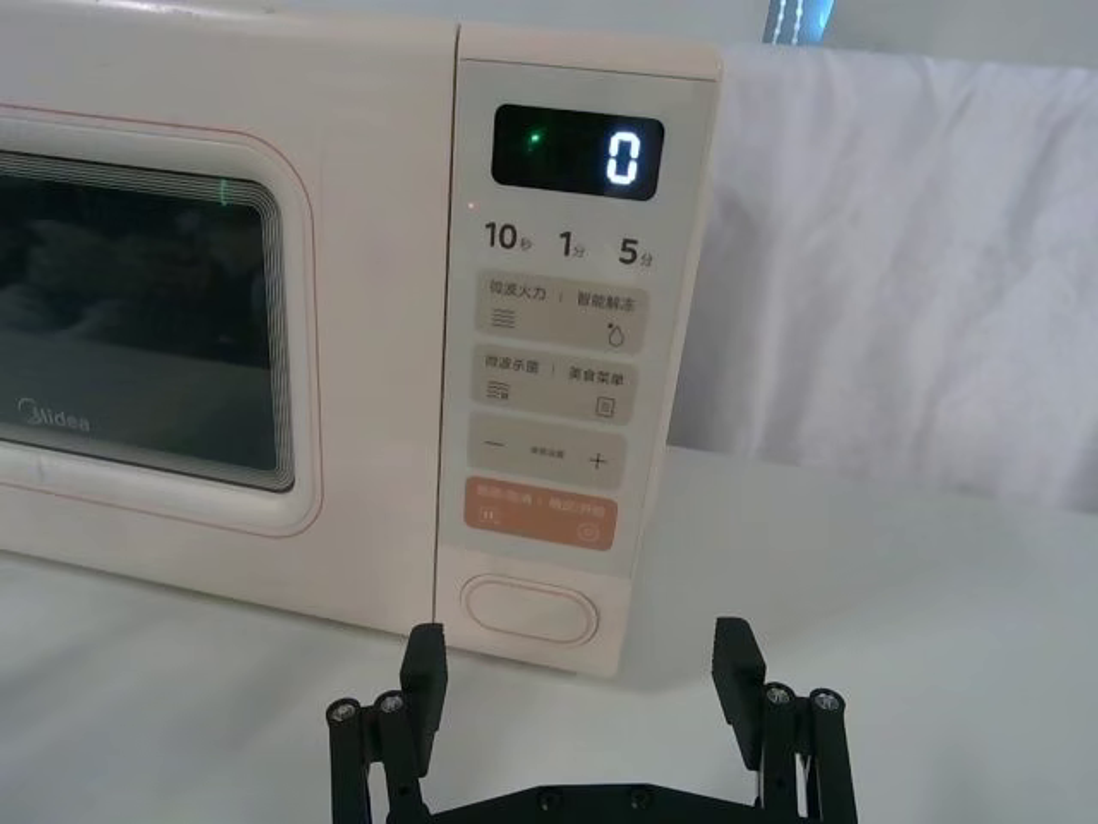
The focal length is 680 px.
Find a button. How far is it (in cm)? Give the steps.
Location: (529, 608)
Opposite edges: (460, 594), (597, 625)
Size in pixels = √((597 - 460)² + (625 - 594)²) = 140 px
True size ≈ 5.8 cm
Depth = focal length · true size / size in pixels = 680 · 5.8 / 140 = 28.2 cm
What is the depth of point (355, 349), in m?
0.251
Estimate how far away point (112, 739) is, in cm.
25.0
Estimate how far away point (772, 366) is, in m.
0.596
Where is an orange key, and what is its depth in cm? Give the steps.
Location: (536, 512)
Opposite edges: (465, 500), (615, 527)
Size in pixels = √((615 - 465)² + (527 - 500)²) = 152 px
True size ≈ 5.9 cm
Depth = focal length · true size / size in pixels = 680 · 5.9 / 152 = 26.4 cm
